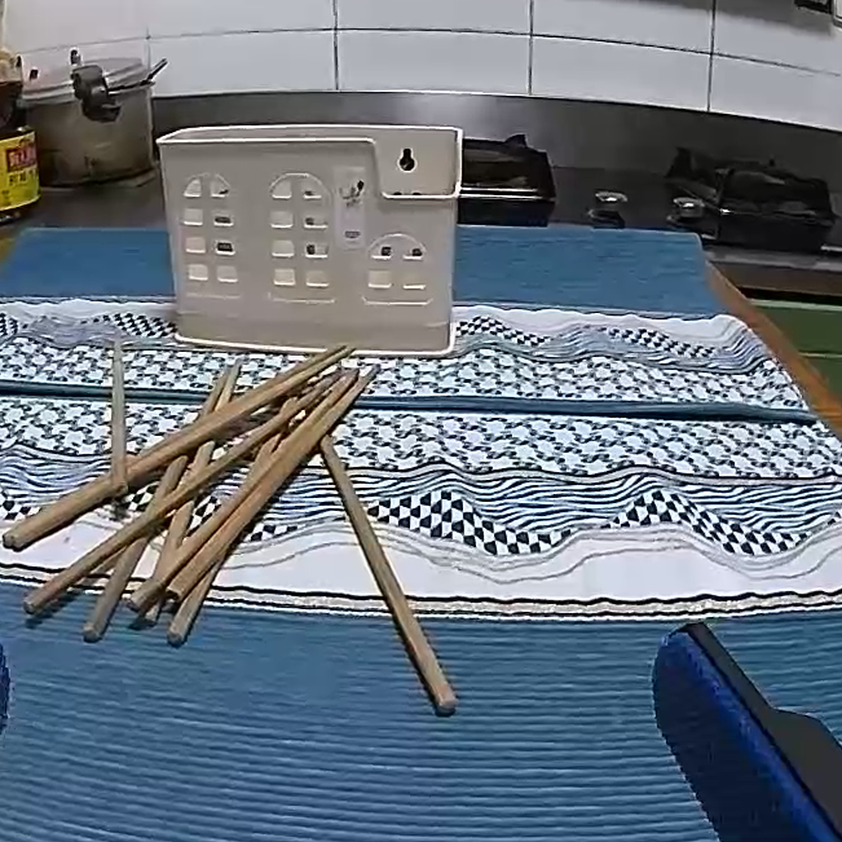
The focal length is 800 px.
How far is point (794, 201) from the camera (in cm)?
98.5
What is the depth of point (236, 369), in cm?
49.7
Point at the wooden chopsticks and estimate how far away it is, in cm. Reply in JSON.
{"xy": [260, 492], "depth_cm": 36.9}
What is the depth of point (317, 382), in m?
0.48
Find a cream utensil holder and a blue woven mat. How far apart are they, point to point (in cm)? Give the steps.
Cream utensil holder: at (308, 242), depth ≈ 49.6 cm
Blue woven mat: at (326, 823), depth ≈ 22.5 cm
Offset in the image plane ≈ 23.5 cm
Depth offset = 49.6 − 22.5 = 27.1 cm
Total distance = √(offset in the image plane² + depth offset²) = √(23.5² + 27.1²) = 35.9 cm
